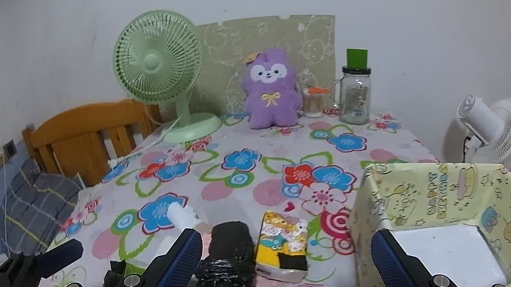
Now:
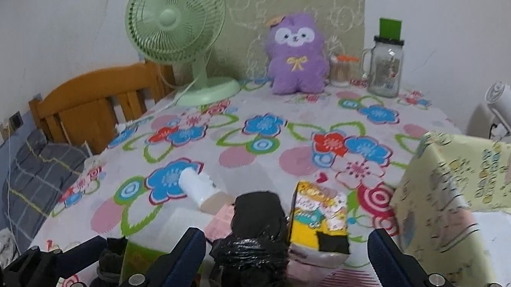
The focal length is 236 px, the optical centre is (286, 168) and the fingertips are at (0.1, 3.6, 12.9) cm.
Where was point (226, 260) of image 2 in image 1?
[204, 276]
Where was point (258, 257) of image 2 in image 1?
[229, 274]
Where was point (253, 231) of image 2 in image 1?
[225, 254]
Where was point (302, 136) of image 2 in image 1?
[274, 169]
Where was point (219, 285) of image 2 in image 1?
out of view
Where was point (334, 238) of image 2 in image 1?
[294, 258]
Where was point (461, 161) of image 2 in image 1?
[406, 185]
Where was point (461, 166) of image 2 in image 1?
[407, 189]
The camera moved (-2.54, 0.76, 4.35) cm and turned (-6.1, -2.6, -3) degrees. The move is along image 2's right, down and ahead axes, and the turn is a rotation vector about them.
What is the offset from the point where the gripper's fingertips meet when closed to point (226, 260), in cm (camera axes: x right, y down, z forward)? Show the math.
In image 1: (204, 276)
Lens distortion: too large to triangulate
Depth by eye: about 14.9 cm
Right of the camera: about -4.1 cm
Down from the camera: about 6.3 cm
Offset = (right, down, depth) - fingertips = (-4.1, 6.3, 14.9) - (0.1, 3.6, 12.9) = (-4.2, 2.7, 2.0) cm
Between the fingers? no
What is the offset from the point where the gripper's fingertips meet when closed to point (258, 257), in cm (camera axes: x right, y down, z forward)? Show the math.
In image 1: (229, 274)
Lens distortion: too large to triangulate
Depth by eye: about 15.0 cm
Right of the camera: about -1.9 cm
Down from the camera: about 6.0 cm
Offset = (right, down, depth) - fingertips = (-1.9, 6.0, 15.0) - (0.1, 3.6, 12.9) = (-2.0, 2.4, 2.1) cm
Between the fingers? no
